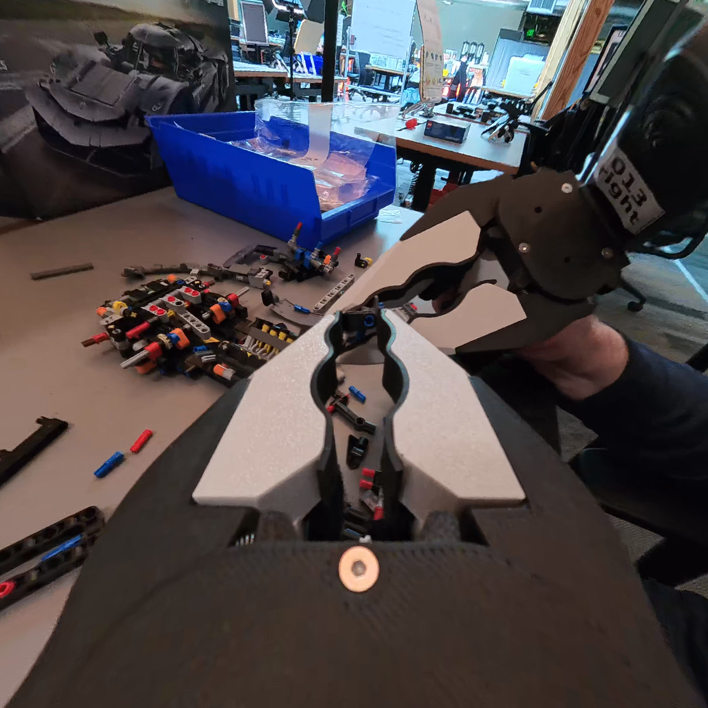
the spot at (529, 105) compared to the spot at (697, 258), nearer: the spot at (697, 258)
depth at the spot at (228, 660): 0.04 m
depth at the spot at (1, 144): 0.34 m
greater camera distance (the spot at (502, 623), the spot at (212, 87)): the spot at (212, 87)
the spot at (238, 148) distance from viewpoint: 0.37 m
